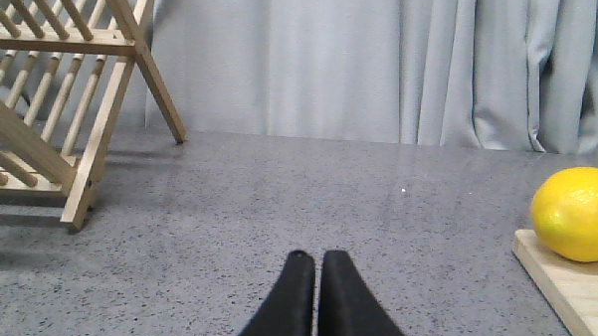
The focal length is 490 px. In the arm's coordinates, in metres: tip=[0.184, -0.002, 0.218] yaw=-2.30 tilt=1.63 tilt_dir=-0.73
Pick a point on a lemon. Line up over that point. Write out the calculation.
Lemon: at (584, 214)
Going straight down, the gripper lands: below the image
Gap right in the image ≈ 0.180 m
Gap up in the image ≈ 0.190 m
Image right, in the arm's axes = (cos(yaw), sin(yaw)) = (cos(-2.30), sin(-2.30)) = (-0.666, -0.746)
Image up, in the arm's axes = (-sin(yaw), cos(yaw)) = (0.746, -0.666)
Move = gap right × image right + gap up × image up = 0.180 × (-0.666, -0.746) + 0.190 × (0.746, -0.666) = (0.022, -0.261) m
Goal = tip + move = (0.184, -0.002) + (0.022, -0.261) = (0.206, -0.263) m
Distance to move = √(0.022² + (-0.261)²) = 0.262 m
Lined up before moving (within 0.02 m)? 0.262 ≥ 0.02, so no
